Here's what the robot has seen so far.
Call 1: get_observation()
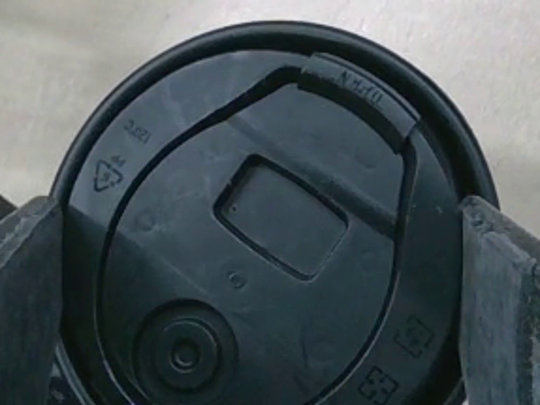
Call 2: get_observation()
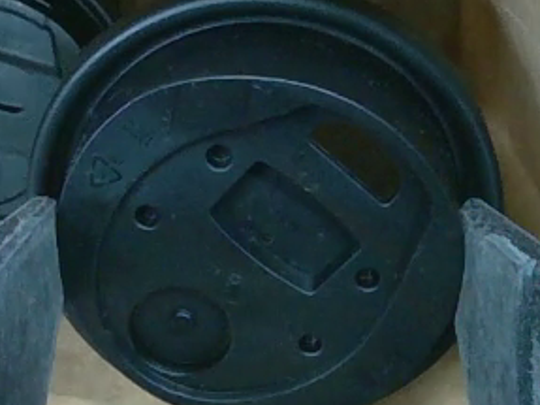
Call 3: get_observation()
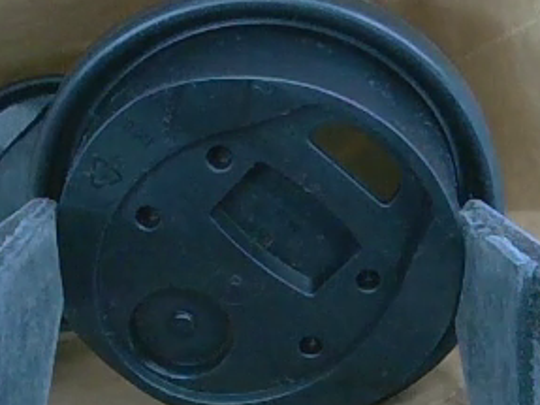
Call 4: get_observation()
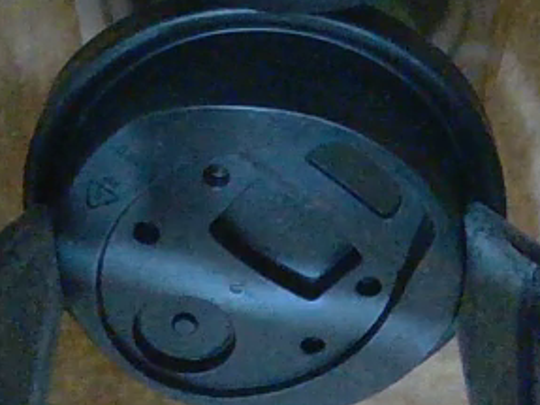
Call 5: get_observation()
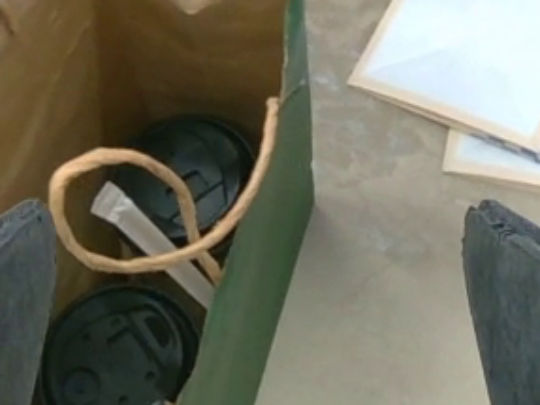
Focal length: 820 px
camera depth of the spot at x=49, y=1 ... 359 mm
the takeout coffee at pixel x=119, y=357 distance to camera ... 420 mm
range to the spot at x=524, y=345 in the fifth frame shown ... 117 mm
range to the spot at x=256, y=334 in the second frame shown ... 148 mm
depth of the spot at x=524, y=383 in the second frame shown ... 103 mm
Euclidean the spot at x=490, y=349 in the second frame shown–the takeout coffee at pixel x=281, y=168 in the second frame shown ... 43 mm
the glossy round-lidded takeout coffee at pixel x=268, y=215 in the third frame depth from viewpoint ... 141 mm
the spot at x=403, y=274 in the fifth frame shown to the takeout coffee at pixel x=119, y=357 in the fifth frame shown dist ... 216 mm
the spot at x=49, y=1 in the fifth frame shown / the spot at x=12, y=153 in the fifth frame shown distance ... 70 mm
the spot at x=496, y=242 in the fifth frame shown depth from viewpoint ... 130 mm
